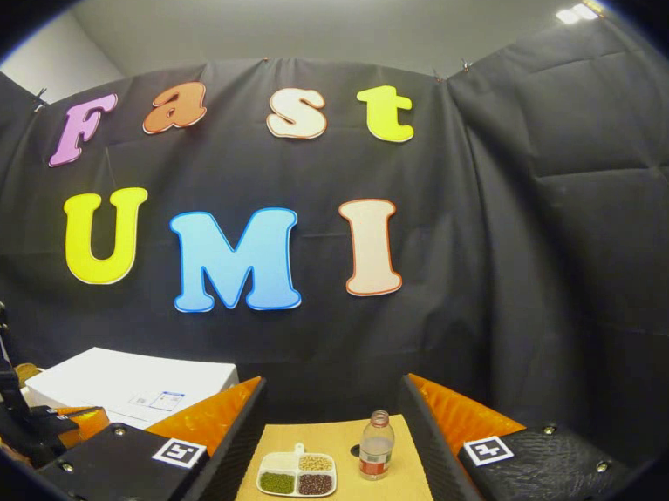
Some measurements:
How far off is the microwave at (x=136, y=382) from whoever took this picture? approximately 0.373 meters
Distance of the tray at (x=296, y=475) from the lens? approximately 0.371 meters
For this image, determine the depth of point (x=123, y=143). approximately 0.689 meters
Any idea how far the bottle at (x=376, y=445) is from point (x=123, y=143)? approximately 1.169 meters
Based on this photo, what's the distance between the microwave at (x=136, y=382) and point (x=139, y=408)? approximately 0.106 meters
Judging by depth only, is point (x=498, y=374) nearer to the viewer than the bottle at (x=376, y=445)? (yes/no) no
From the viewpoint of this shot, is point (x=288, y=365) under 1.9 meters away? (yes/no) yes
